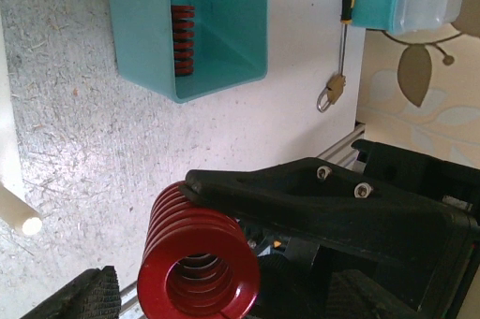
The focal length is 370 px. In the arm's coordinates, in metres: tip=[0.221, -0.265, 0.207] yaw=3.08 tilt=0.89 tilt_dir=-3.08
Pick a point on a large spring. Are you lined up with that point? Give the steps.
Large spring: at (198, 274)
Going straight down, the gripper lands at: (228, 289)
Gap right in the image: about -0.002 m
Gap up in the image: about 0.001 m
Image right, in the arm's axes = (cos(yaw), sin(yaw)) = (cos(3.08), sin(3.08)) = (-0.998, 0.062)
Image up, in the arm's axes = (-sin(yaw), cos(yaw)) = (-0.062, -0.998)
Move = gap right * image right + gap up * image up = -0.002 * (-0.998, 0.062) + 0.001 * (-0.062, -0.998) = (0.002, -0.001) m
Goal = tip + move = (0.221, -0.265) + (0.002, -0.001) = (0.223, -0.266) m
Distance to move = sqrt(0.002^2 + (-0.001)^2) = 0.002 m
Lined up (within 0.02 m)? 0.002 < 0.02, so yes
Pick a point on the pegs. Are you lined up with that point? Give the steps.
Pegs: at (4, 209)
Going straight down, the gripper lands at: (228, 289)
Gap right in the image: about -0.006 m
Gap up in the image: about -0.022 m, after correcting for the viewing angle (in raw pixels, the point is above the landing spot)
Image right, in the arm's axes = (cos(yaw), sin(yaw)) = (cos(3.08), sin(3.08)) = (-0.998, 0.062)
Image up, in the arm's axes = (-sin(yaw), cos(yaw)) = (-0.062, -0.998)
Move = gap right * image right + gap up * image up = -0.006 * (-0.998, 0.062) + (-0.022) * (-0.062, -0.998) = (0.007, 0.022) m
Goal = tip + move = (0.221, -0.265) + (0.007, 0.022) = (0.228, -0.243) m
Distance to move = sqrt(0.007^2 + 0.022^2) = 0.023 m
Lined up (within 0.02 m)? 0.023 >= 0.02, so no
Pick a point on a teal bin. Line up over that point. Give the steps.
Teal bin: at (135, 17)
Going straight down, the gripper lands at: (228, 289)
Gap right in the image: about 0.102 m, after correcting for the viewing angle (in raw pixels, the point is left of the landing spot)
Gap up in the image: about 0.072 m
Image right, in the arm's axes = (cos(yaw), sin(yaw)) = (cos(3.08), sin(3.08)) = (-0.998, 0.062)
Image up, in the arm's axes = (-sin(yaw), cos(yaw)) = (-0.062, -0.998)
Move = gap right * image right + gap up * image up = 0.102 * (-0.998, 0.062) + 0.072 * (-0.062, -0.998) = (-0.106, -0.066) m
Goal = tip + move = (0.221, -0.265) + (-0.106, -0.066) = (0.115, -0.331) m
Distance to move = sqrt((-0.106)^2 + (-0.066)^2) = 0.125 m
Lined up to begin with (within 0.02 m)? 0.125 >= 0.02, so no
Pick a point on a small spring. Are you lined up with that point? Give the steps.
Small spring: at (183, 40)
Going straight down, the gripper lands at: (228, 289)
Gap right in the image: about 0.150 m, after correcting for the viewing angle (in raw pixels, the point is left of the landing spot)
Gap up in the image: about 0.056 m
Image right, in the arm's axes = (cos(yaw), sin(yaw)) = (cos(3.08), sin(3.08)) = (-0.998, 0.062)
Image up, in the arm's axes = (-sin(yaw), cos(yaw)) = (-0.062, -0.998)
Move = gap right * image right + gap up * image up = 0.150 * (-0.998, 0.062) + 0.056 * (-0.062, -0.998) = (-0.153, -0.047) m
Goal = tip + move = (0.221, -0.265) + (-0.153, -0.047) = (0.068, -0.312) m
Distance to move = sqrt((-0.153)^2 + (-0.047)^2) = 0.160 m
Lined up (within 0.02 m)? 0.160 >= 0.02, so no
